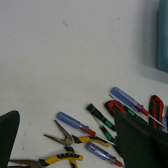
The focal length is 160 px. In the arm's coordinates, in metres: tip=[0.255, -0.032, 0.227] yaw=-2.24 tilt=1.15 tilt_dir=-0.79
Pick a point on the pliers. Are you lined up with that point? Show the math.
Pliers: pixel (58, 158)
Where the gripper would land, going straight down: (44, 127)
Error right in the image: about 0.032 m
Error up in the image: about -0.066 m
Image right, in the arm's axes = (cos(yaw), sin(yaw)) = (cos(-2.24), sin(-2.24)) = (-0.620, -0.784)
Image up, in the arm's axes = (-sin(yaw), cos(yaw)) = (0.784, -0.620)
Move = error right * image right + error up * image up = 0.032 * (-0.620, -0.784) + (-0.066) * (0.784, -0.620) = (-0.072, 0.016) m
Goal = tip + move = (0.255, -0.032) + (-0.072, 0.016) = (0.183, -0.016) m
Distance to move = sqrt((-0.072)^2 + 0.016^2) = 0.074 m
Lined up (within 0.02 m)? 0.074 >= 0.02, so no
